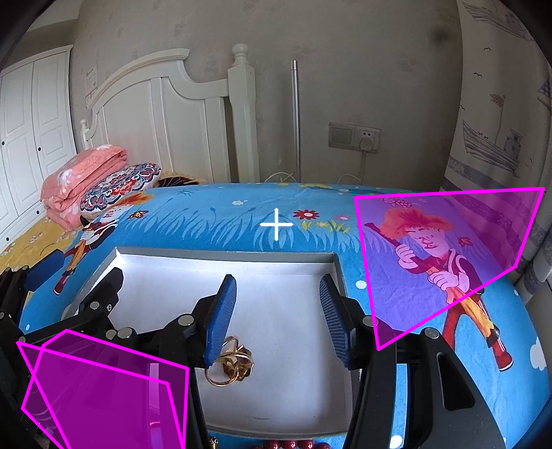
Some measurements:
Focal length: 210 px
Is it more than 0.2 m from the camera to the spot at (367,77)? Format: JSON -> {"value": true}
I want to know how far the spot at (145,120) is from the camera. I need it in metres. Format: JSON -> {"value_m": 0.802}
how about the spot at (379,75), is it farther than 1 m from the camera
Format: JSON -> {"value": false}
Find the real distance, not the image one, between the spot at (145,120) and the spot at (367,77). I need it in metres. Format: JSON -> {"value_m": 0.982}
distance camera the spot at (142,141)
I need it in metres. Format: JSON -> {"value_m": 0.875}
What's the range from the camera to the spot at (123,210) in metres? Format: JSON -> {"value_m": 0.375}
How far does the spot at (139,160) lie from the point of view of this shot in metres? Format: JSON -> {"value_m": 0.946}
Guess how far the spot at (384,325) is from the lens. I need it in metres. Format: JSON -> {"value_m": 0.070}
